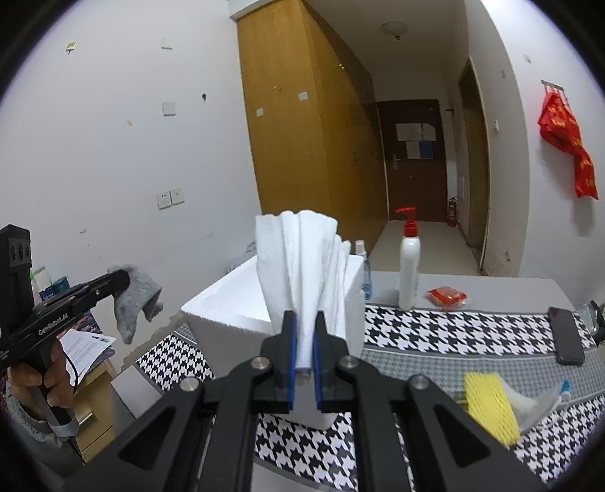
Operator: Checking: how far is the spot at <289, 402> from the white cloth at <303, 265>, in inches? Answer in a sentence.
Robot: The actual distance between the spot at <289, 402> and the white cloth at <303, 265> is close to 3.0 inches.
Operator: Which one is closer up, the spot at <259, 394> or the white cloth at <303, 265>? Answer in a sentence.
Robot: Checking the spot at <259, 394> against the white cloth at <303, 265>, the one with less depth is the spot at <259, 394>.
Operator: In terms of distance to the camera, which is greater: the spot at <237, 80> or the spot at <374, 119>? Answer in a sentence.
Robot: Ranking the spot at <237, 80> and the spot at <374, 119> by depth, the farther comes out as the spot at <374, 119>.
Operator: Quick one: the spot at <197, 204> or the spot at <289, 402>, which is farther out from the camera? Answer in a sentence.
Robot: Of the spot at <289, 402> and the spot at <197, 204>, the one farther from the camera is the spot at <197, 204>.
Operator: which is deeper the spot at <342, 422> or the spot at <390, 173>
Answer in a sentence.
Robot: Comparing how far the spot at <342, 422> and the spot at <390, 173> are from the camera, the farther is the spot at <390, 173>.
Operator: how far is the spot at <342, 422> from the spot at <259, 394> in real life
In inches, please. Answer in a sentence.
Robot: Taking depth into account, the spot at <259, 394> and the spot at <342, 422> are 9.6 inches apart.
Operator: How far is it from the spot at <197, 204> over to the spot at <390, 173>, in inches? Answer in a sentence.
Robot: In the real scene, the spot at <197, 204> and the spot at <390, 173> are separated by 127.7 inches, point to point.
